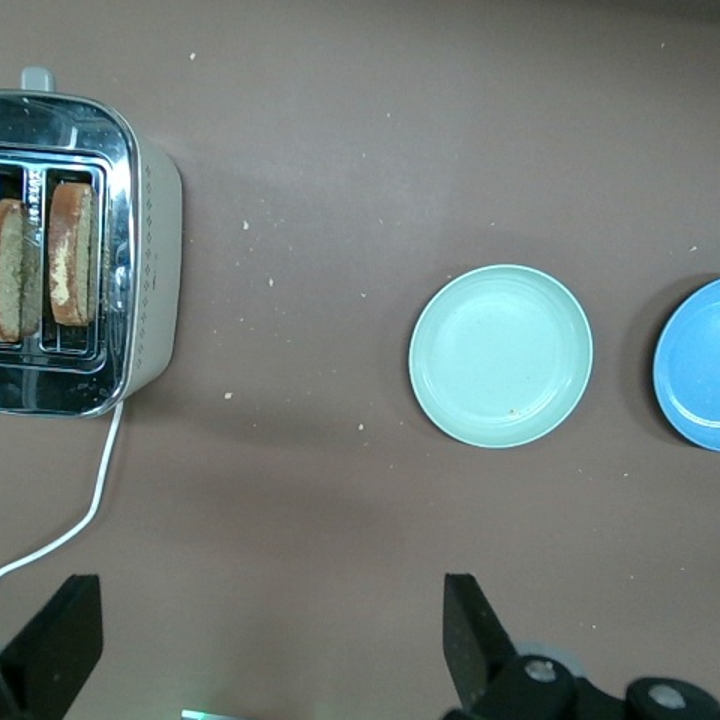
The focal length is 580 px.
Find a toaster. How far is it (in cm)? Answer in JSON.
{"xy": [11, 143], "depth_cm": 42.6}
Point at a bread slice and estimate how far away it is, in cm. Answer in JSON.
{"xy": [74, 225], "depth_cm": 39.8}
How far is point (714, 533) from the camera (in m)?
0.673
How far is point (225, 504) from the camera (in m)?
0.661
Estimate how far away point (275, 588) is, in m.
0.678
